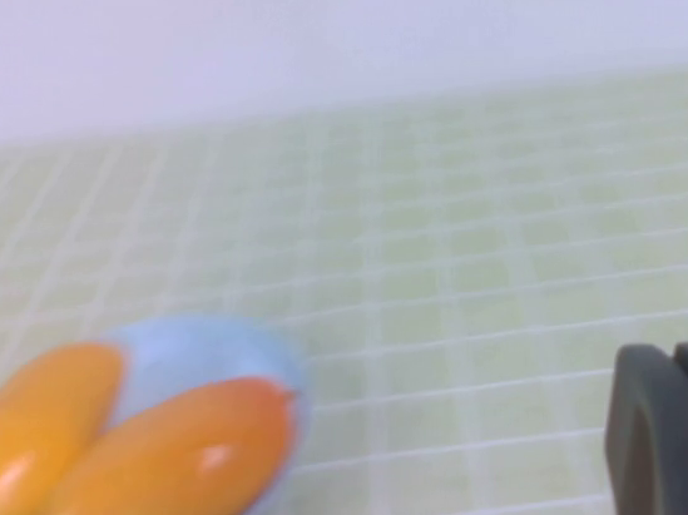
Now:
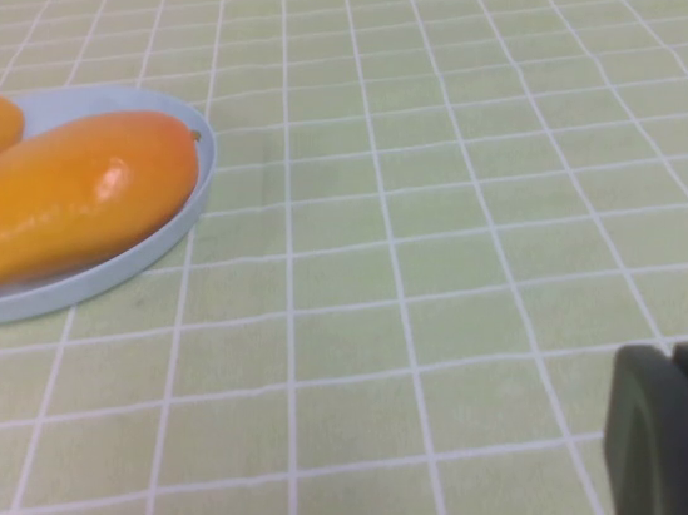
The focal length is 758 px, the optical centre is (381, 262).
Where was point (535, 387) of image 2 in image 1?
out of view
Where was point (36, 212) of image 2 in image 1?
[140, 503]
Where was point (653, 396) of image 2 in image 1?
on the gripper
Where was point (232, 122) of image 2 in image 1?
[321, 345]
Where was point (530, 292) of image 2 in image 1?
out of view
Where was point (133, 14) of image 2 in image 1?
[226, 206]
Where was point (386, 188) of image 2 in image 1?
[476, 439]
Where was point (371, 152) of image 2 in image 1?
[459, 389]
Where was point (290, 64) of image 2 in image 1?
[375, 271]
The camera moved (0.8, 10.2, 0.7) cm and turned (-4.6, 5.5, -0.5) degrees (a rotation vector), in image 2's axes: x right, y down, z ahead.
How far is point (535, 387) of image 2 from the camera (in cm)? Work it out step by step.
Same point in image 1: out of view, so can't triangulate
Estimated depth ≈ 29.7 cm
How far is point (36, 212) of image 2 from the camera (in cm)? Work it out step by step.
Same point in image 1: (140, 503)
Lens distortion: small
With the camera's turn undone = (140, 503) rotated by (4.6, -5.5, 0.5) degrees = (62, 442)
Shift in y = 442 − 212 = 230 px
Pixels from centre = 442 − 262 = 180 px
Depth = (focal length × move down − pixels from centre × move ahead) ÷ shift = (758 × 10.2 − 180 × 0.7) ÷ 230 = (7731.6 − 126) ÷ 230 = 7605.6 ÷ 230 = 33.1 cm
